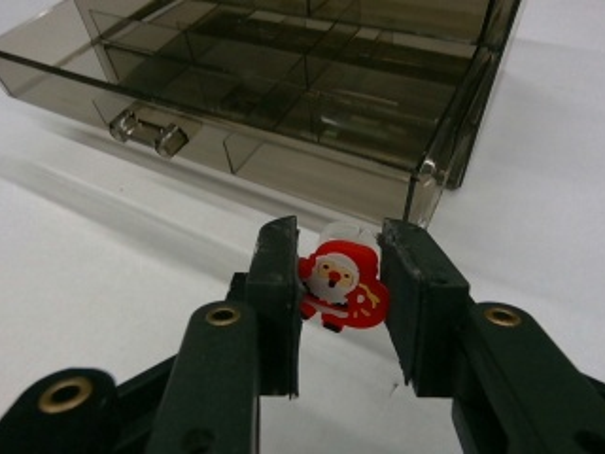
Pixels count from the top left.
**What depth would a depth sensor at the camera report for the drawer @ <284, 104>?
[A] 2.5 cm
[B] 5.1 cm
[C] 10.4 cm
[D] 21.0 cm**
D

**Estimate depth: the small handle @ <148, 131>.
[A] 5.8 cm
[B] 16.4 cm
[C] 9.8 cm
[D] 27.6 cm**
B

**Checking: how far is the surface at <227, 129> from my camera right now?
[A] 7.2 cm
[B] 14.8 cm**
B

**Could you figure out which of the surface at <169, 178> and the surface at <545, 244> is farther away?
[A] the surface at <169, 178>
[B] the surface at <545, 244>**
A

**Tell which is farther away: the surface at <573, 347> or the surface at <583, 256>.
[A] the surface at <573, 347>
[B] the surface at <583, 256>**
B

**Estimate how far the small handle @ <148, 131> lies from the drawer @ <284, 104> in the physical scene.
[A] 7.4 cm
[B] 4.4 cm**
A

